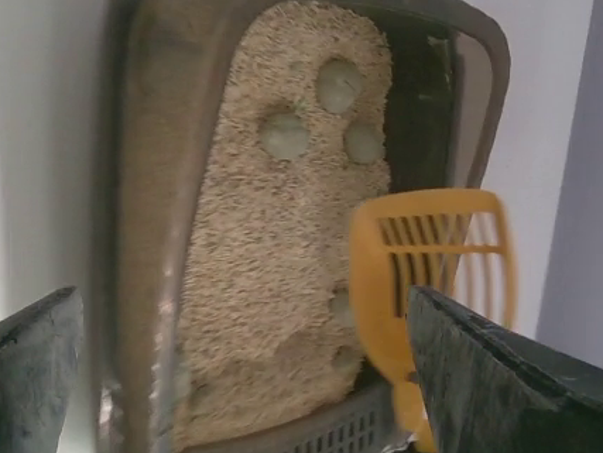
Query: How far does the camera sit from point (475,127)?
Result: 36.7cm
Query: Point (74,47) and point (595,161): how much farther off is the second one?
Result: 44.1cm
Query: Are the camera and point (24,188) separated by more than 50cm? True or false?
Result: false
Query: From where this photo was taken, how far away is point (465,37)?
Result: 31.9cm
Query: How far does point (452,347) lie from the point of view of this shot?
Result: 11.9cm
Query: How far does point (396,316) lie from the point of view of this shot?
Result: 34.9cm
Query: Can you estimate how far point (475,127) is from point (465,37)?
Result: 6.7cm
